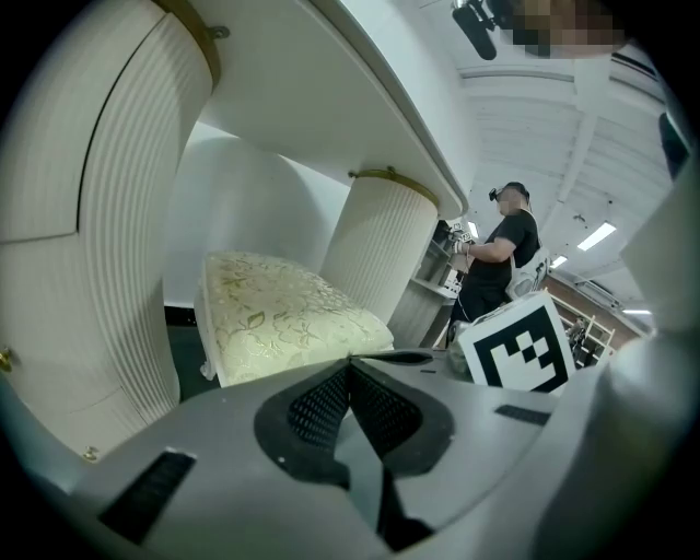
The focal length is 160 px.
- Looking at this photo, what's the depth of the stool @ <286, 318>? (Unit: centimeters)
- 18.0 cm from the camera.
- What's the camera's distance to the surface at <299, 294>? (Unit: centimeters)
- It's about 24.7 cm away.
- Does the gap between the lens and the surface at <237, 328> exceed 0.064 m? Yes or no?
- Yes.
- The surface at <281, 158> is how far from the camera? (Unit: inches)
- Roughly 18.6 in.
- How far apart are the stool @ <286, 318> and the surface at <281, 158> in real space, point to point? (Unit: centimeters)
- roughly 57.8 cm
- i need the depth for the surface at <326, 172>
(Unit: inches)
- Around 21.0 in.
